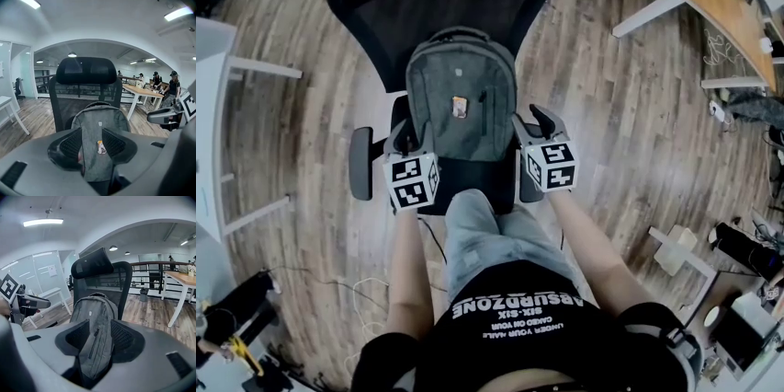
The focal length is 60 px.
What is the direct line distance between the spot at column 125, row 66 and the backpack at column 98, row 118?
=> 6.51 metres
Find the distance between the backpack at column 98, row 118 and the camera.
=> 0.30 metres
8 metres — is the spot at column 125, row 58 closer than that to the camera? True or false?
=> true
Find the distance between the spot at column 121, row 123 and the camera.
=> 0.29 metres
How far off is the spot at column 118, row 102 from whoever took this picture?
=> 0.40 metres
Does the spot at column 125, row 66 appear closer to the camera than the spot at column 87, row 137 in this picture? True or false?
=> false
what depth is the spot at column 128, row 99 at
=> 2.41 metres
How far into the scene is the spot at column 89, row 55, counting from the camera?
=> 4.39 metres
